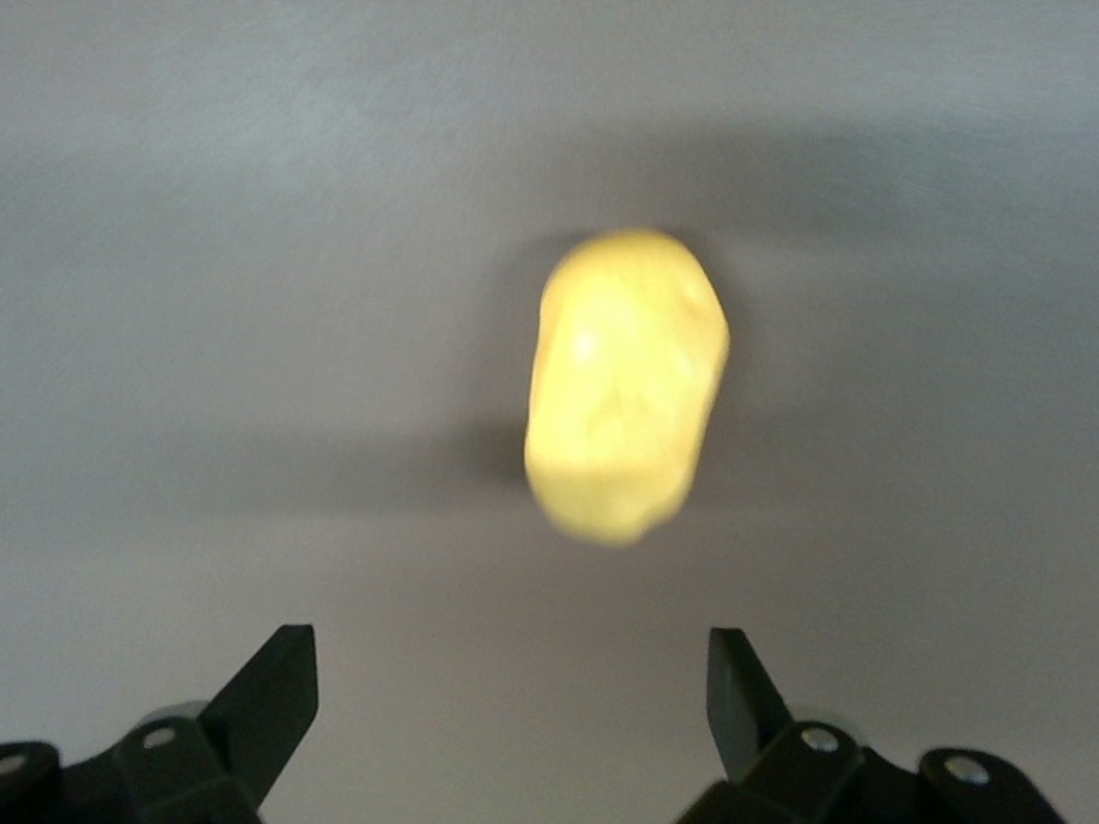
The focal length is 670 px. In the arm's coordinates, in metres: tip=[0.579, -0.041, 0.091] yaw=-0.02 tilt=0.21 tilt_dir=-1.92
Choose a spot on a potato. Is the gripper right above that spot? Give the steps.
Potato: at (631, 352)
Spot straight below the gripper: (543, 515)
Gap right in the picture ≈ 0.031 m
Gap up in the picture ≈ 0.071 m
Picture right, in the arm's axes = (cos(yaw), sin(yaw)) = (cos(-0.02), sin(-0.02)) = (1.000, -0.020)
Picture up, in the arm's axes = (-sin(yaw), cos(yaw)) = (0.020, 1.000)
Move = gap right * picture right + gap up * picture up = 0.031 * (1.000, -0.020) + 0.071 * (0.020, 1.000) = (0.032, 0.070) m
Target = tip + move = (0.579, -0.041) + (0.032, 0.070) = (0.611, 0.029) m
Distance to move = sqrt(0.032^2 + 0.070^2) = 0.077 m
Lined up (within 0.02 m)? 0.077 >= 0.02, so no
